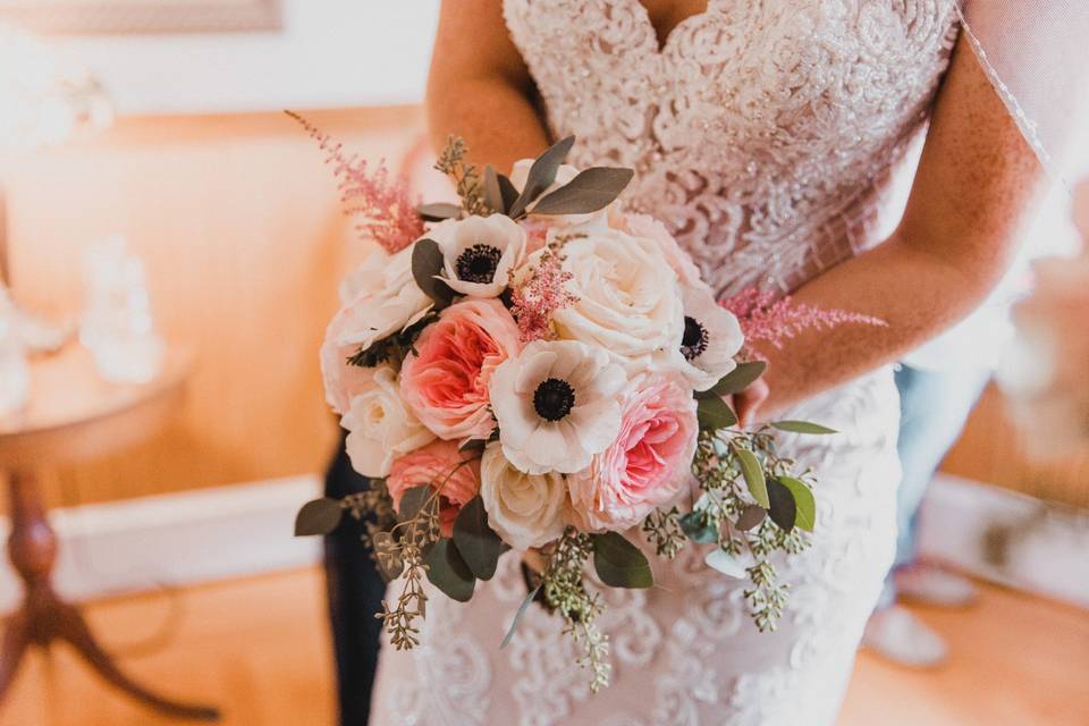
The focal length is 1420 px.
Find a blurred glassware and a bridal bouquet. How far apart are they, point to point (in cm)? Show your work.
Blurred glassware: at (119, 315), depth ≈ 192.4 cm
Bridal bouquet: at (550, 396), depth ≈ 97.3 cm
Difference across the image ≈ 58.5 cm
Depth difference = 192.4 - 97.3 = 95.1 cm
Total distance = sqrt(difference across the image^2 + depth difference^2) = sqrt(58.5^2 + 95.1^2) = 111.7 cm
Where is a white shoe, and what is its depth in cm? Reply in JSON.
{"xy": [904, 639], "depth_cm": 217.2}
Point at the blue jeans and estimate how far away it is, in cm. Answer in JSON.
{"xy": [927, 442], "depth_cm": 199.0}
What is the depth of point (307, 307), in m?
2.331
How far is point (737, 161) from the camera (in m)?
1.181
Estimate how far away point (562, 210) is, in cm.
101.9
